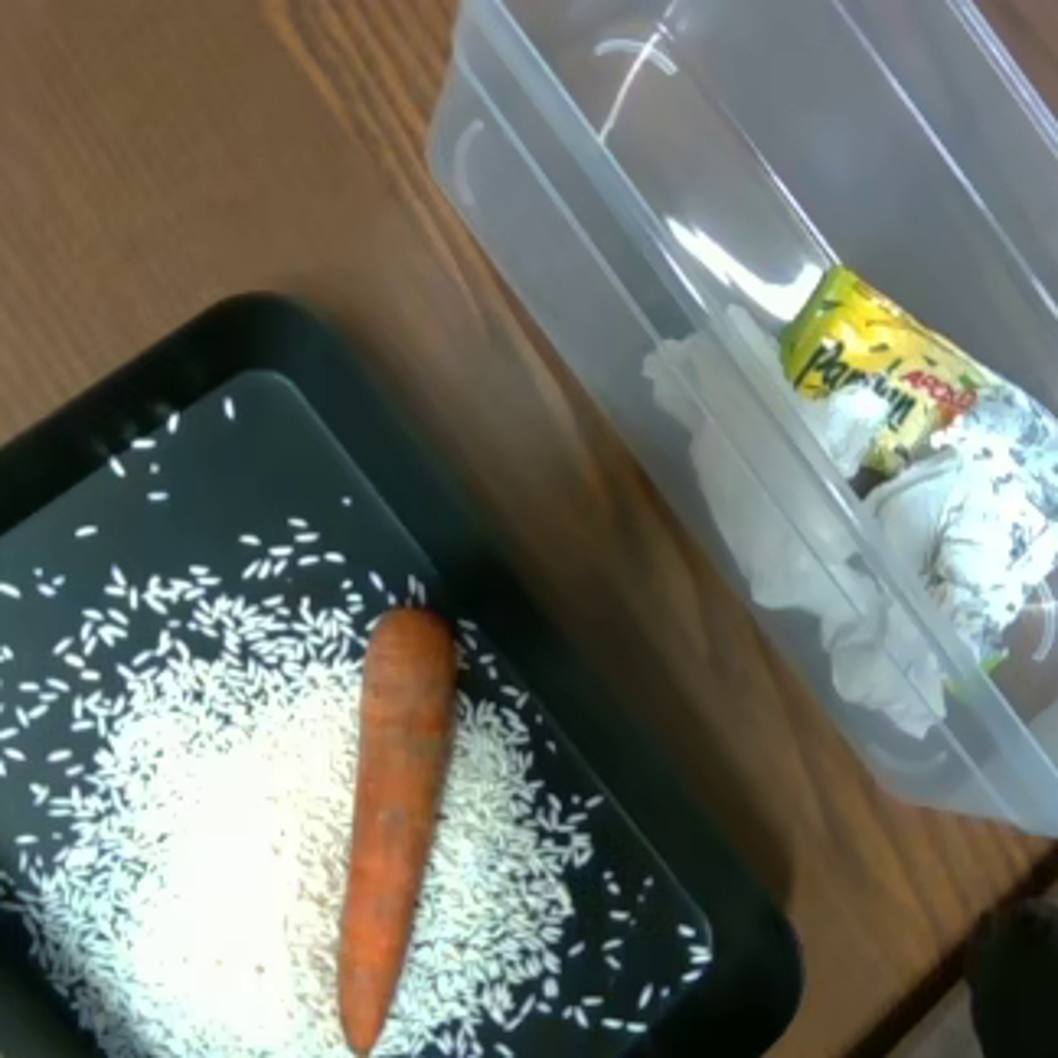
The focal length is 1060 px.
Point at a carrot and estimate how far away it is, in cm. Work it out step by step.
Location: (409, 664)
Opposite edges: (377, 1038), (415, 612)
Size in pixels = √((415 − 377)² + (1038 − 612)²) = 428 px
Real size ≈ 12.5 cm
Depth = focal length × real size / size in pixels = 1060 × 12.5 / 428 = 31.0 cm
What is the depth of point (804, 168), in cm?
37.4
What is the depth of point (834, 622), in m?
0.320
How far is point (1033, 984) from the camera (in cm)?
8.6
